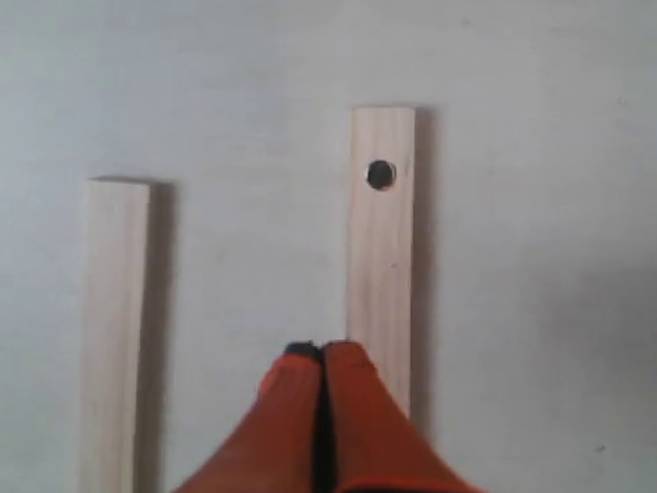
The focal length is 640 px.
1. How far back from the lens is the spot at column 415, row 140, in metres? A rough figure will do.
About 0.17 m.
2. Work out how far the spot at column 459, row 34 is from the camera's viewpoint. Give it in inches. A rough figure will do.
About 7 in.
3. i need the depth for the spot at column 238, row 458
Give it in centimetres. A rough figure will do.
About 8 cm.
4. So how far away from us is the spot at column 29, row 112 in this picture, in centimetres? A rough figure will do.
About 18 cm.
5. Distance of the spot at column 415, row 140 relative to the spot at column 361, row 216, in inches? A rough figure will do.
About 1 in.
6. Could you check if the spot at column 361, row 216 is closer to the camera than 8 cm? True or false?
False.
